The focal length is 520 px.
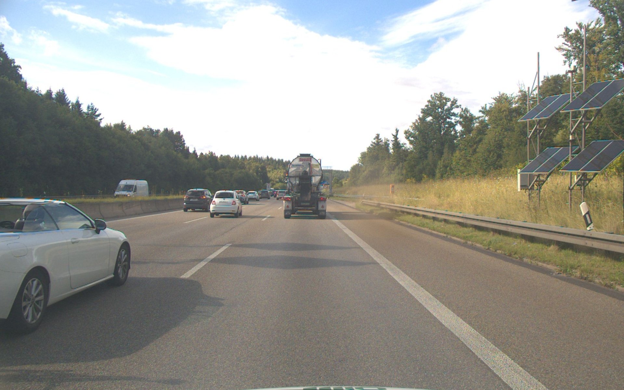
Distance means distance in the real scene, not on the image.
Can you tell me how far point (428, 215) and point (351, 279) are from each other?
1800cm

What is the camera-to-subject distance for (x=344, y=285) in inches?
339

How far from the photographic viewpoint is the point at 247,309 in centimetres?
692

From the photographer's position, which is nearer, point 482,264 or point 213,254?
point 482,264

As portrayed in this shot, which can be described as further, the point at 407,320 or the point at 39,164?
the point at 39,164

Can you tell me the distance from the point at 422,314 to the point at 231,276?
415cm

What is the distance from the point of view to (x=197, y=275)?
31.5 ft

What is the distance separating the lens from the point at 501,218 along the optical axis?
16389 millimetres

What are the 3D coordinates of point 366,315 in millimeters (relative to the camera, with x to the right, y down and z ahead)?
(603, 1449, 6476)

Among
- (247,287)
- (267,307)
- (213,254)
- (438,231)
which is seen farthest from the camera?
(438,231)

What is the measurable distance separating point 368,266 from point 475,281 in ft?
7.88

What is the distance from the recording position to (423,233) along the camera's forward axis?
19795mm

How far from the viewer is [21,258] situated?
5.43 metres

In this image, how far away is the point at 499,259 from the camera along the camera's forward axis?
12.0 m

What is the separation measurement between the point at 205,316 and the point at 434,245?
989 centimetres

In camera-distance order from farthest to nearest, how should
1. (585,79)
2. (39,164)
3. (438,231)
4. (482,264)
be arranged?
(39,164) → (438,231) → (585,79) → (482,264)

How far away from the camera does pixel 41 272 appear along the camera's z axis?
5.80 m

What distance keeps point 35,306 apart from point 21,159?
196 feet

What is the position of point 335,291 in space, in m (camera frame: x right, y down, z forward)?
(0.28, 1.44, 7.98)

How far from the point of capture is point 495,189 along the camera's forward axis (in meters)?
29.2

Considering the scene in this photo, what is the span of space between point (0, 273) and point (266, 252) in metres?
8.79

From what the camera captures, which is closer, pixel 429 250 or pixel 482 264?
pixel 482 264

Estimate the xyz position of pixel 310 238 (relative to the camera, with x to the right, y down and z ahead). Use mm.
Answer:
(-211, 1453, 17308)
